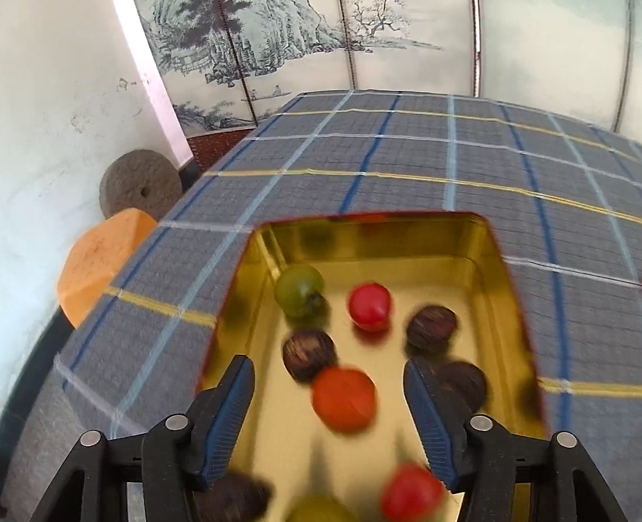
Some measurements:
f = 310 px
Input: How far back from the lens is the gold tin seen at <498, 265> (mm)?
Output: 176 millimetres
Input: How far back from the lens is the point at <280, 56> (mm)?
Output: 1048 millimetres
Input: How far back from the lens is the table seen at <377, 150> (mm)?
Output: 382 millimetres
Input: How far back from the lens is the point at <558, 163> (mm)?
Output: 316 millimetres
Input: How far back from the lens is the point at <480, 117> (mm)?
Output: 430 millimetres
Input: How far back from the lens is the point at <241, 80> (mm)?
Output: 1174 millimetres
